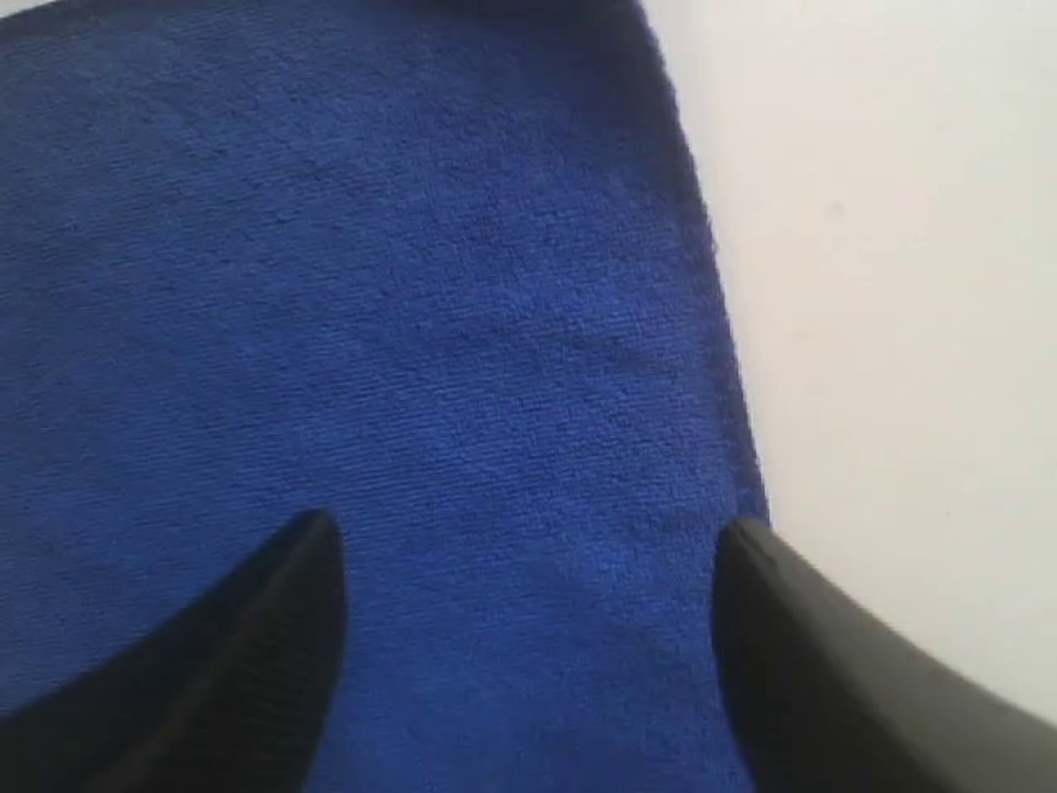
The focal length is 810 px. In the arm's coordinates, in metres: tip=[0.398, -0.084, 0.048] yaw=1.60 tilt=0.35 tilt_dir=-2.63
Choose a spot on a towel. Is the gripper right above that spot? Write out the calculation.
Towel: pixel (365, 298)
Going straight down, the gripper lands at: (554, 515)
Error right in the picture ~ -0.040 m
Error up in the picture ~ 0.042 m
Picture right, in the arm's axes = (cos(yaw), sin(yaw)) = (cos(1.60), sin(1.60)) = (-0.029, 1.000)
Picture up, in the arm's axes = (-sin(yaw), cos(yaw)) = (-1.000, -0.029)
Move = error right * picture right + error up * picture up = -0.040 * (-0.029, 1.000) + 0.042 * (-1.000, -0.029) = (-0.041, -0.041) m
Goal = tip + move = (0.398, -0.084) + (-0.041, -0.041) = (0.357, -0.125) m
Length of the move = sqrt((-0.041)**2 + (-0.041)**2) = 0.058 m
Lined up (within 0.02 m)? 0.058 >= 0.02, so no
